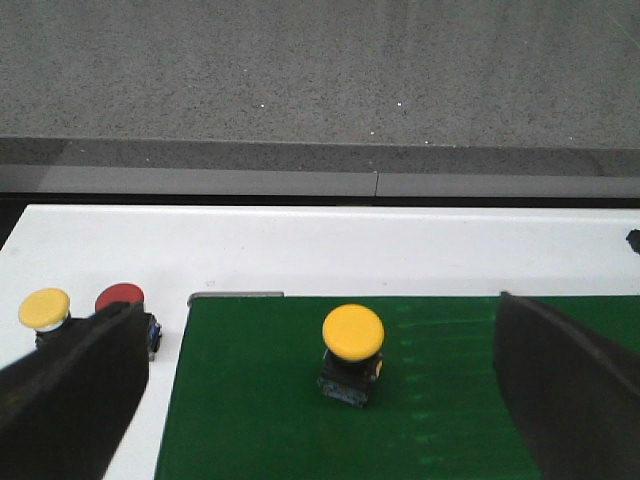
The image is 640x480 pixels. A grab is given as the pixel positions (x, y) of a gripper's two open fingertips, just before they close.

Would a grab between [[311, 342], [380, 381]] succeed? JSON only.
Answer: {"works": true}

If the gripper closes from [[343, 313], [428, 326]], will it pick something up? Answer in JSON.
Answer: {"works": false, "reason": "slips"}

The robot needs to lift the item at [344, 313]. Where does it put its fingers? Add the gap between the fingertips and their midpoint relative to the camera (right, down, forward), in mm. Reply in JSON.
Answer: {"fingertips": [[306, 344], [395, 358]], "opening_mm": 61, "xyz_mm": [20, 91, 333]}

